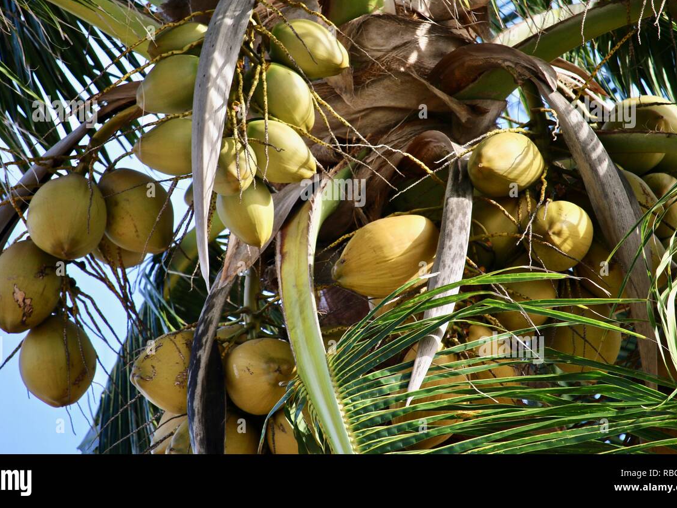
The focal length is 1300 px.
Input: Where along the depth axis is the immature coconut at (387, 254), counting from the camera? A rough figure will do.
Output: about 10 ft
Input: Quick one: is the green coconut at (57, 361) under 0.43 ft wide?
Output: no
